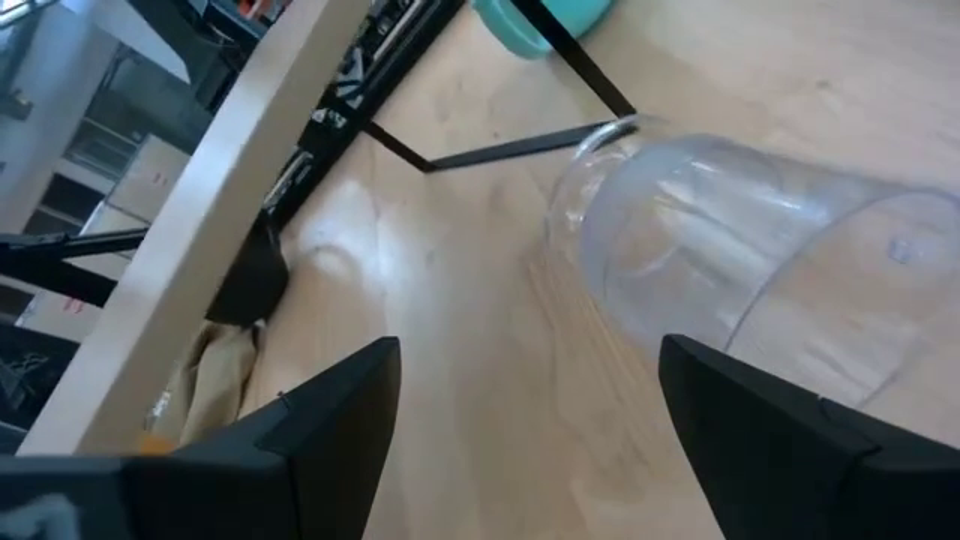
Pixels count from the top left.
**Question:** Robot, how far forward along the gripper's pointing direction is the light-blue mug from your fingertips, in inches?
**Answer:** The fingertips would draw level with the light-blue mug after a forward move of 8.6 in.

